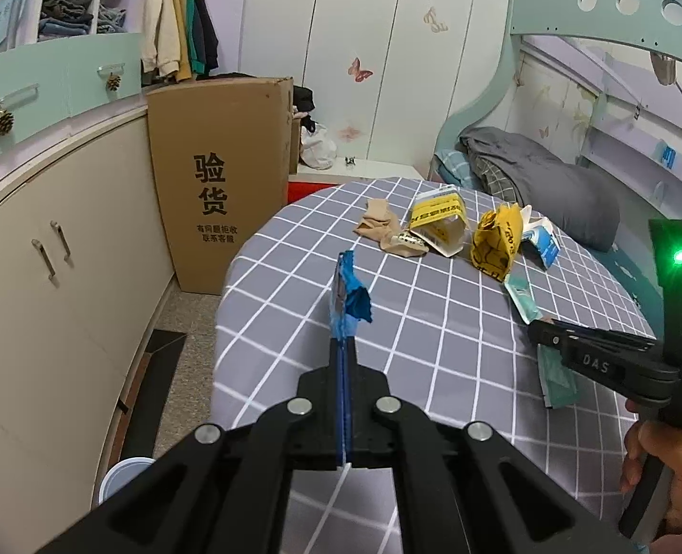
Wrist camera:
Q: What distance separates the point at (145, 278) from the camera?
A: approximately 0.862 m
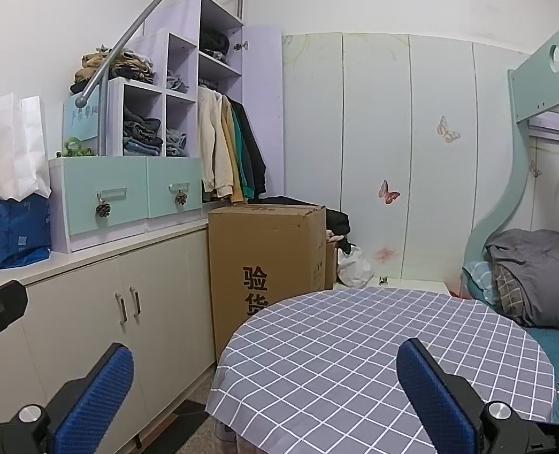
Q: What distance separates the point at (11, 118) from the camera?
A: approximately 0.661 m
